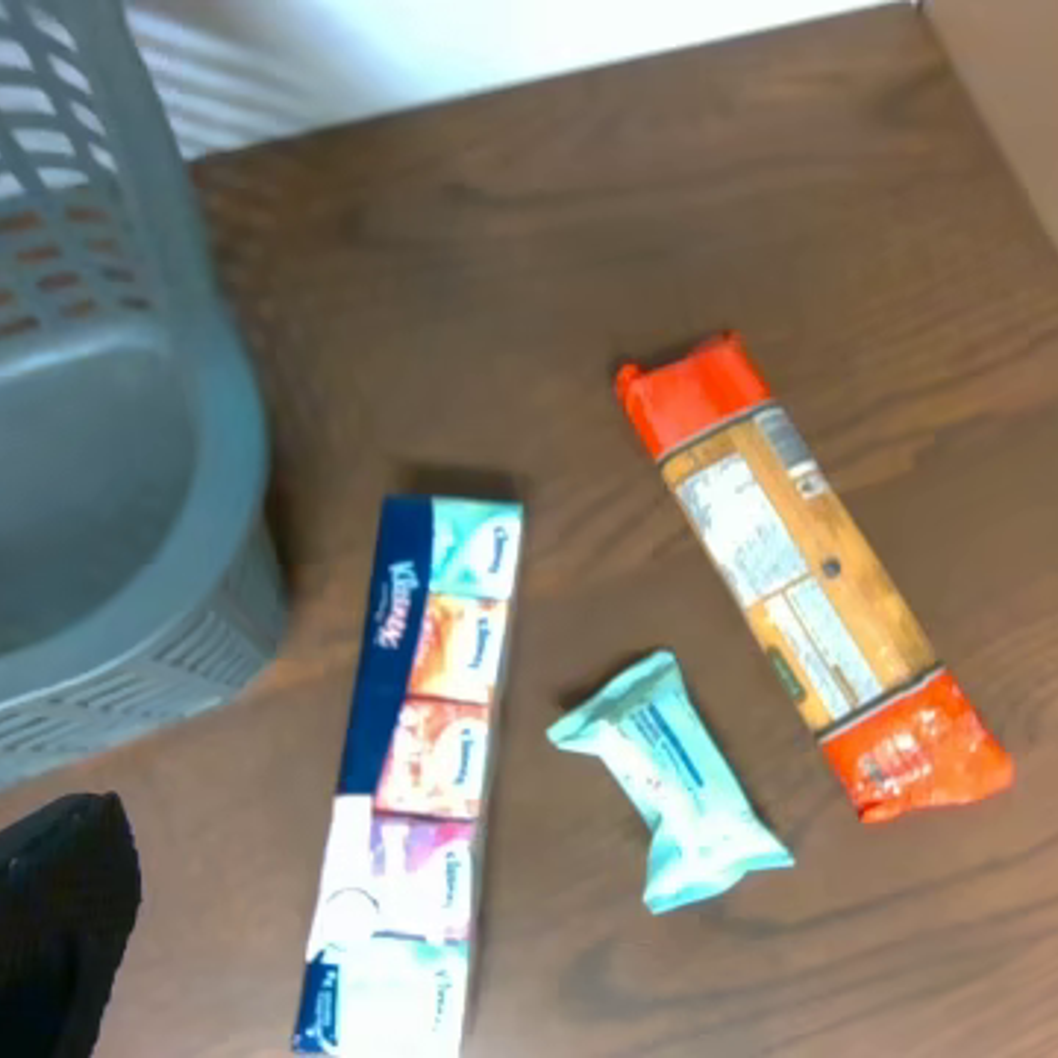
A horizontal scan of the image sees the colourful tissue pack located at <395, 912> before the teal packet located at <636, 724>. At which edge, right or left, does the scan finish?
Right.
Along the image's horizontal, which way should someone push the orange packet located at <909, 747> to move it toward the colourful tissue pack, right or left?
Left.
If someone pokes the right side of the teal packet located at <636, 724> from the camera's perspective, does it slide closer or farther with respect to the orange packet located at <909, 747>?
Farther.
